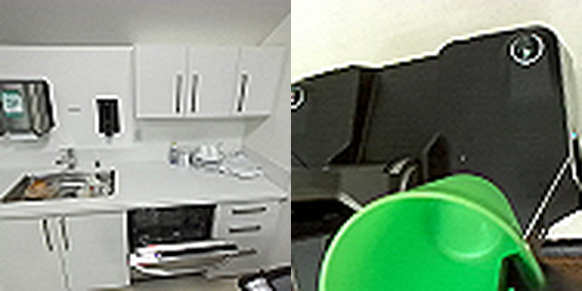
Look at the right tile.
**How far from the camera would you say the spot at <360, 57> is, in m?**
The camera is 1.010 meters from the spot at <360, 57>.

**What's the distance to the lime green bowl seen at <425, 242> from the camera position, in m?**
0.181 meters.

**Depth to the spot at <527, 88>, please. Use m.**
Looks like 0.447 meters.

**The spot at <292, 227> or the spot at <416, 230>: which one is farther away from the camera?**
Probably the spot at <292, 227>.

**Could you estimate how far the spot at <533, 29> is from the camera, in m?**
It's roughly 0.467 meters from the lens.

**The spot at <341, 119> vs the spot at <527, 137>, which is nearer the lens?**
The nearer one is the spot at <527, 137>.

